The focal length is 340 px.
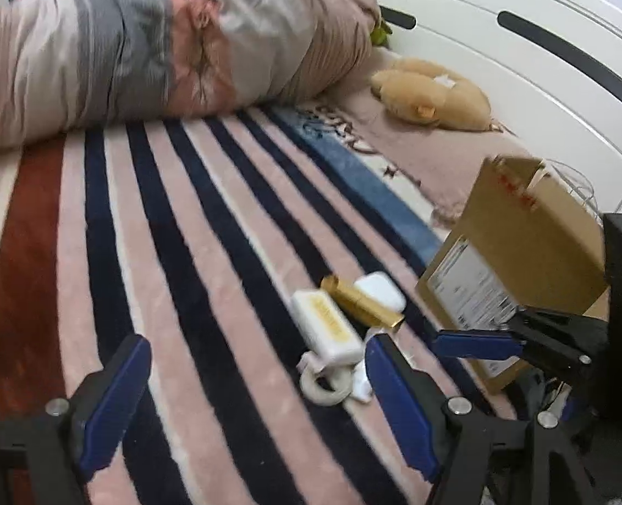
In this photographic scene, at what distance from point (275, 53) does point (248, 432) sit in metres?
0.545

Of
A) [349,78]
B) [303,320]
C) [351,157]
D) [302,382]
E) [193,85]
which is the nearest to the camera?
[302,382]

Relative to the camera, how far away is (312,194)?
0.454 m

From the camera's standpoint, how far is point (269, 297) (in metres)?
0.306

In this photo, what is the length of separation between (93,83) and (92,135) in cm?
9.5

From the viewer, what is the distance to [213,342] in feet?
0.840

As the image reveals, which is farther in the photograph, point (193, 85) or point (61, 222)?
point (193, 85)

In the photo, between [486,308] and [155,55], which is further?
[155,55]

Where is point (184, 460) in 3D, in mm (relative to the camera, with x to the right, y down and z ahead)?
(-78, 139, 181)

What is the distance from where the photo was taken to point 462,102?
0.578 m

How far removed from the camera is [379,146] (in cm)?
60.5

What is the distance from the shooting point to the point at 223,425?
210 millimetres

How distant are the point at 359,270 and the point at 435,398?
28.6cm

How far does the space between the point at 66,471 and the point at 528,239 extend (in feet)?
0.969

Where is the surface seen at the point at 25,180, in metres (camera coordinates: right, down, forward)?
(-0.369, -0.096, 0.316)

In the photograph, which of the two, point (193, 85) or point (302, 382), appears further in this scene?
point (193, 85)

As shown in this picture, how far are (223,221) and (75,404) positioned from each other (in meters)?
0.313

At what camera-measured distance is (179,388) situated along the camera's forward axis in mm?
219

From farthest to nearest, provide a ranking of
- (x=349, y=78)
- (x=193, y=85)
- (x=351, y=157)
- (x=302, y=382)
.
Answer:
(x=349, y=78), (x=351, y=157), (x=193, y=85), (x=302, y=382)

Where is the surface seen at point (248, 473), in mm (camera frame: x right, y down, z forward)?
(-36, 149, 189)

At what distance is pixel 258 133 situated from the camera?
0.554 m

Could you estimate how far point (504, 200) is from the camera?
0.243 meters

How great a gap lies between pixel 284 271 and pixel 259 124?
1.183 feet
